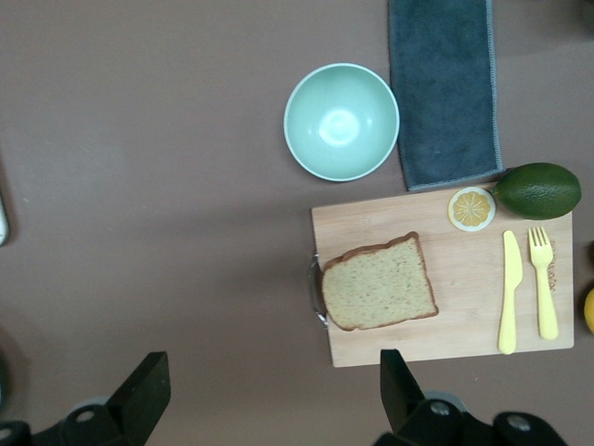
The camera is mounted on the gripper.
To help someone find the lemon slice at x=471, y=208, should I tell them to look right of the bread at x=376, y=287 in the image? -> Yes
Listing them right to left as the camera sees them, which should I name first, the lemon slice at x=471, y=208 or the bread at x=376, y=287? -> The lemon slice
